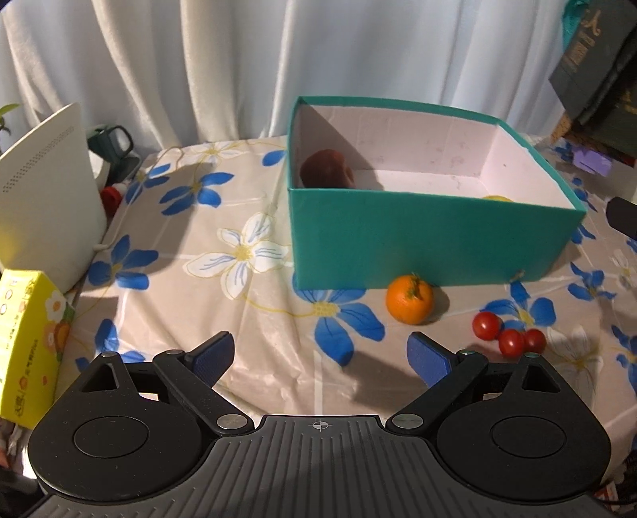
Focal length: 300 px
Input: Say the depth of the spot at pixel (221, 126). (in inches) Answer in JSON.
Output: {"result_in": 16.9}
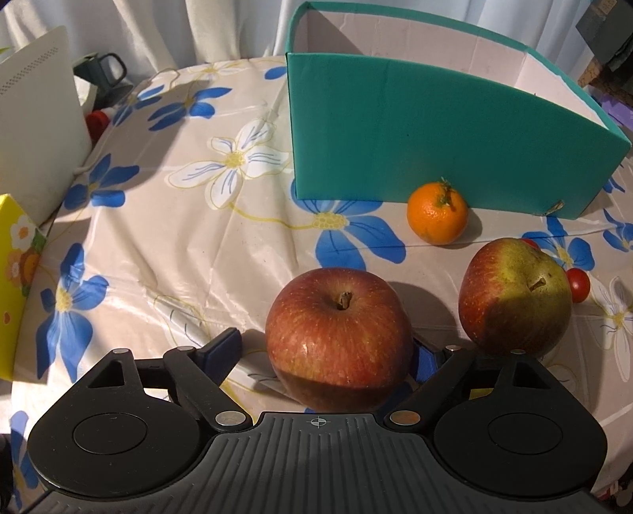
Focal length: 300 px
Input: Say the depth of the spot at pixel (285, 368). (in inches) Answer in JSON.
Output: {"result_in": 4.1}
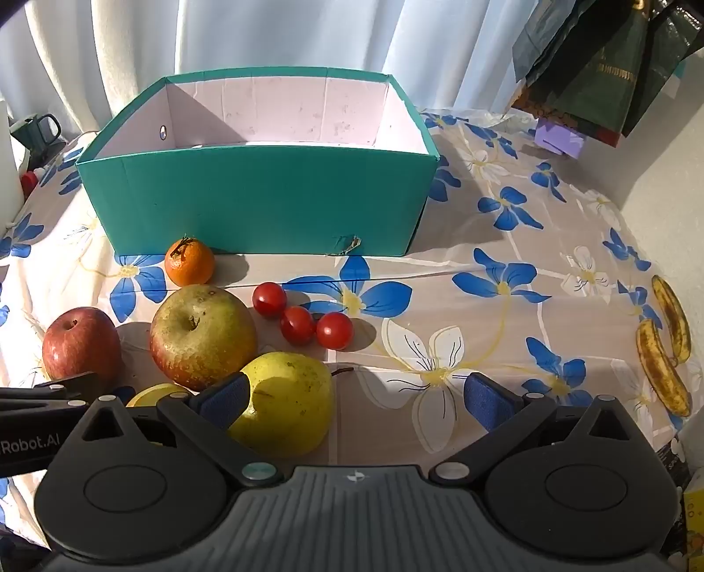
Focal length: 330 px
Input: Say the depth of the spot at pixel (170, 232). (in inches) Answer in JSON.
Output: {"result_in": 9.5}
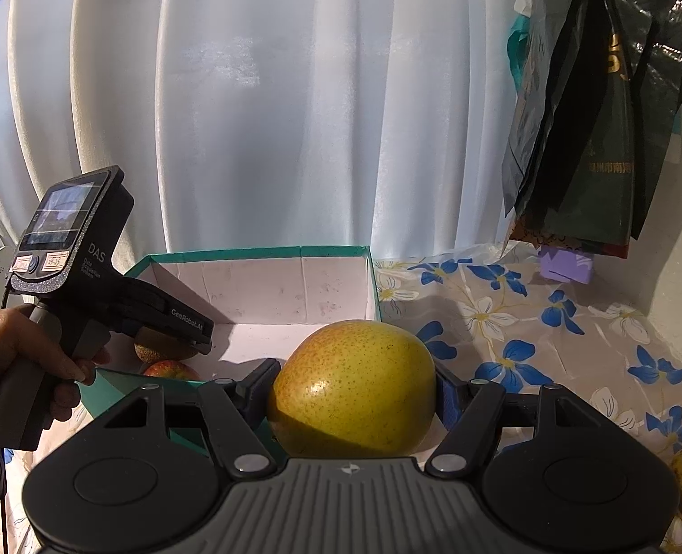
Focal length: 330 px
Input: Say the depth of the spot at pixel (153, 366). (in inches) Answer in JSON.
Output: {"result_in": 10.1}
